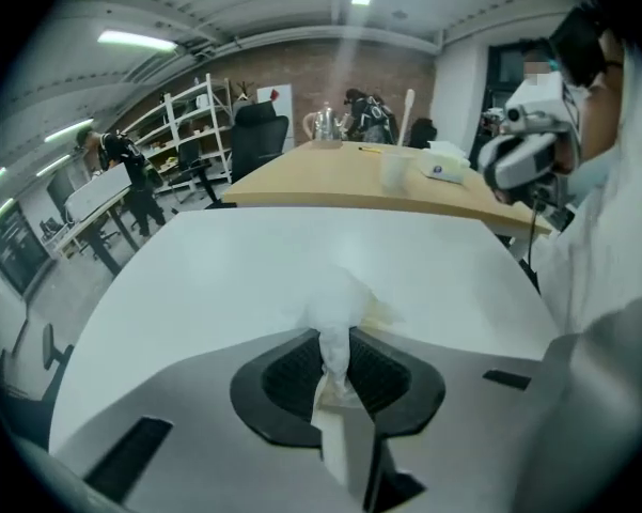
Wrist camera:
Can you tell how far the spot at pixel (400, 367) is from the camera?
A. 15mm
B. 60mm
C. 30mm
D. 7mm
B. 60mm
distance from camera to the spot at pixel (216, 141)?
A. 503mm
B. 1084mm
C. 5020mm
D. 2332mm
D. 2332mm
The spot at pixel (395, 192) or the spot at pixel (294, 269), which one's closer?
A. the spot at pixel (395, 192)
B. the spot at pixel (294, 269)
B. the spot at pixel (294, 269)
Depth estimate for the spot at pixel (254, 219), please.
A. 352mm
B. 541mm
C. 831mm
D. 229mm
D. 229mm
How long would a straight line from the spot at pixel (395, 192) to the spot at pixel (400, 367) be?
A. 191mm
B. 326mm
B. 326mm
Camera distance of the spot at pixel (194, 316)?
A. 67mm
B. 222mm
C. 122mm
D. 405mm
C. 122mm
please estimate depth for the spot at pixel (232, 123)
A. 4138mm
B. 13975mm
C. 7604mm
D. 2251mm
D. 2251mm
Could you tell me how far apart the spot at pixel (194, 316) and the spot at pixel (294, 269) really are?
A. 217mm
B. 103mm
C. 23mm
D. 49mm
B. 103mm
